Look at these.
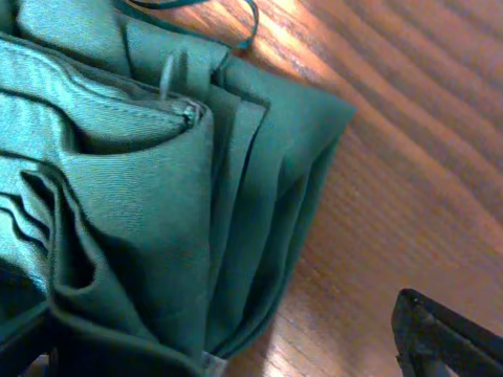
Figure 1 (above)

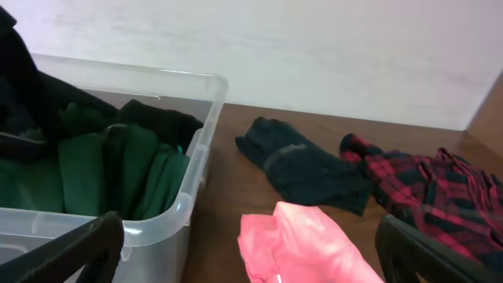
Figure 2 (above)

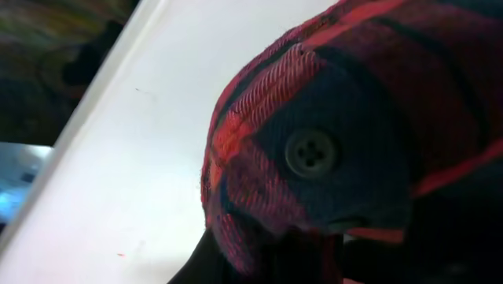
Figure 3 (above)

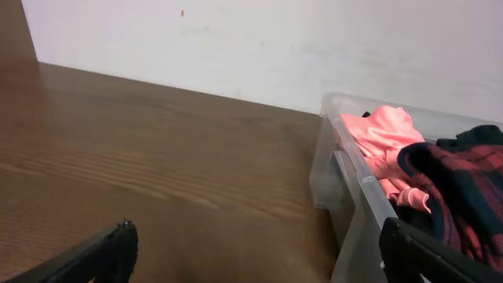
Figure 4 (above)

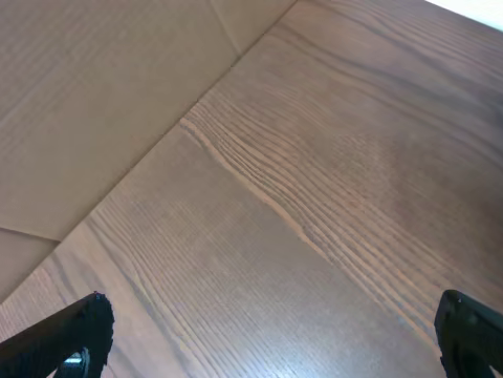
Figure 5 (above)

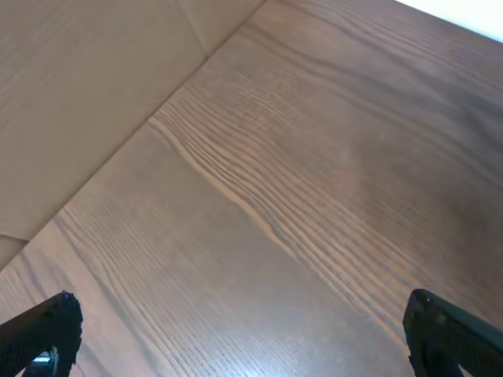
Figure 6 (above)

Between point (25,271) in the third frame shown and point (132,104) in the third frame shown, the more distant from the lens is point (25,271) in the third frame shown.
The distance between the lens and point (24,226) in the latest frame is 45.5 centimetres.
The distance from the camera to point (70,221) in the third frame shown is 48.3 centimetres.
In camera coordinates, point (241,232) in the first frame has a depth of 10.7 centimetres.
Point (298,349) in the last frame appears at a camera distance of 34.6 centimetres.
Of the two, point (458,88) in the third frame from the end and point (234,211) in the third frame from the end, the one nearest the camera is point (234,211) in the third frame from the end.
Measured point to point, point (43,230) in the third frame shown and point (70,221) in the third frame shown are 5.5 centimetres apart.
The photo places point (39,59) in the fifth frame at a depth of 35.2 centimetres.
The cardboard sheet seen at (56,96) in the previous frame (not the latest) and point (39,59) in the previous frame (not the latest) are 4.2 centimetres apart.
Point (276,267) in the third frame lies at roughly 6.4 centimetres from the camera.
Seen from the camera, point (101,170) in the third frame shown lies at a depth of 44.1 centimetres.
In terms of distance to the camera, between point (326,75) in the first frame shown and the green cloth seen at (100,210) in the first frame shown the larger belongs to point (326,75) in the first frame shown.
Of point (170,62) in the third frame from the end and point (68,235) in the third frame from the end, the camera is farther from point (170,62) in the third frame from the end.
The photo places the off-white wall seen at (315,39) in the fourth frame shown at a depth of 54.1 centimetres.
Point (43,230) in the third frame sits 48.3 centimetres from the camera.
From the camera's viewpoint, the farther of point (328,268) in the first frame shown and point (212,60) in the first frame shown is point (328,268) in the first frame shown.
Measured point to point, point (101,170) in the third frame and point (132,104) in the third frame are 13.9 centimetres apart.
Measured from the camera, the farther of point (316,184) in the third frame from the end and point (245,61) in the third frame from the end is point (245,61) in the third frame from the end.
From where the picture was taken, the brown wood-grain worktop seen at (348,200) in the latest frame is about 38.8 centimetres away.
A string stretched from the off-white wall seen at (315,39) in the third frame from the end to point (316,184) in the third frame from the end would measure 33.4 centimetres.
